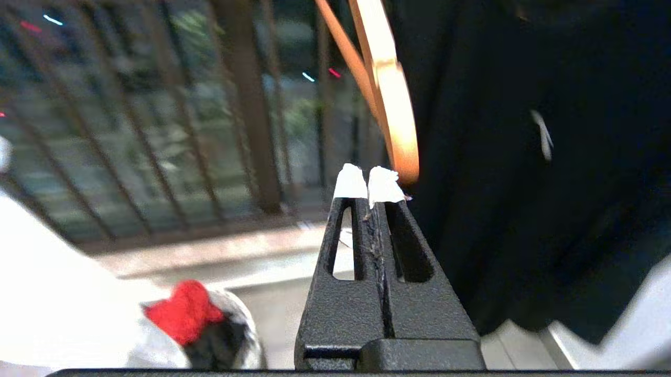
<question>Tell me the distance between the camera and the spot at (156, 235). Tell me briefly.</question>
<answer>The depth is 123.4cm.</answer>
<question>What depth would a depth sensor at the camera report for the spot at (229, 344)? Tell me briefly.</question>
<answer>Its depth is about 93.9cm.</answer>
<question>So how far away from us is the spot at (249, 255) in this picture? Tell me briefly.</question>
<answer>121.3cm from the camera.</answer>
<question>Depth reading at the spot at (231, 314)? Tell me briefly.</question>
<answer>About 103.0cm from the camera.</answer>
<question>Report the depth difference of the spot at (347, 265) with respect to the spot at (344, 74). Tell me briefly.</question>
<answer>It's 43.2cm deeper.</answer>
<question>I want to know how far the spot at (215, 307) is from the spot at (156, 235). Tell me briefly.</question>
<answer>Close to 41.6cm.</answer>
